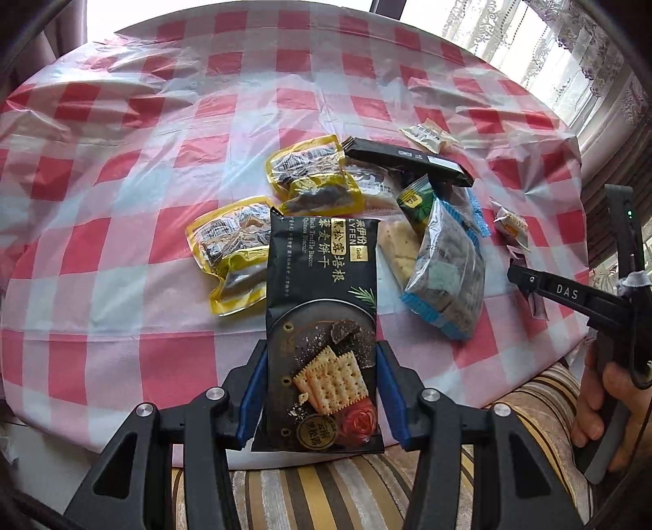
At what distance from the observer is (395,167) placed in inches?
8.43

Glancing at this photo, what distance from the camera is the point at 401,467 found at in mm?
112

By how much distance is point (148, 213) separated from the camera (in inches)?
7.07

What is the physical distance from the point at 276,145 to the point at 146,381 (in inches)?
9.76

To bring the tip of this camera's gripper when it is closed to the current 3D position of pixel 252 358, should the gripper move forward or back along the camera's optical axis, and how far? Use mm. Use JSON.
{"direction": "back", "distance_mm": 30}

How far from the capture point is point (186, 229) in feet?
0.564

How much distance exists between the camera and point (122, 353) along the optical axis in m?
0.130

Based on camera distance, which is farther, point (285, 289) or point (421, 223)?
point (421, 223)

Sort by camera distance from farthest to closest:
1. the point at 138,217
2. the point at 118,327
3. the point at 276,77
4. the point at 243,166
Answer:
1. the point at 276,77
2. the point at 243,166
3. the point at 138,217
4. the point at 118,327

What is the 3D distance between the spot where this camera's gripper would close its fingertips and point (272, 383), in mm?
35

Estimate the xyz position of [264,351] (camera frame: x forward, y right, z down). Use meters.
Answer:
(0.108, -0.026, 0.032)

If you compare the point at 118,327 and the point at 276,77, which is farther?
the point at 276,77

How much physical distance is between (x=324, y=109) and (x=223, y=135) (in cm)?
14.4

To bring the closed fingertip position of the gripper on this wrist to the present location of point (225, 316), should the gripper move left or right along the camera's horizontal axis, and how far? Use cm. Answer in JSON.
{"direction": "left", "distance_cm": 6.4}

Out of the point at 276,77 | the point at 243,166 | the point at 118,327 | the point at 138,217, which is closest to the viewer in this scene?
the point at 118,327

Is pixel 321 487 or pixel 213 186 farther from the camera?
pixel 213 186

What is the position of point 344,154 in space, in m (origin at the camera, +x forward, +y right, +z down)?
(0.217, 0.021, -0.120)

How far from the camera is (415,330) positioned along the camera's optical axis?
0.175m

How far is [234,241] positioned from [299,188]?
0.069m

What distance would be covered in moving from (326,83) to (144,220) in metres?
0.329

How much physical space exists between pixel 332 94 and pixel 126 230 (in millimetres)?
330

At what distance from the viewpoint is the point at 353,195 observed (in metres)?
0.201

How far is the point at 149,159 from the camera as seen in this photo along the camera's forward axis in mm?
207

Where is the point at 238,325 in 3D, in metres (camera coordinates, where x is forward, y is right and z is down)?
(0.157, -0.054, 0.029)

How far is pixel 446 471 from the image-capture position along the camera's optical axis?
0.044 m

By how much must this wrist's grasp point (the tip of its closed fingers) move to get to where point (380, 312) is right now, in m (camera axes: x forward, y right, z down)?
(0.046, 0.042, -0.013)

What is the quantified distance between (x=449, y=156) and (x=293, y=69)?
281mm
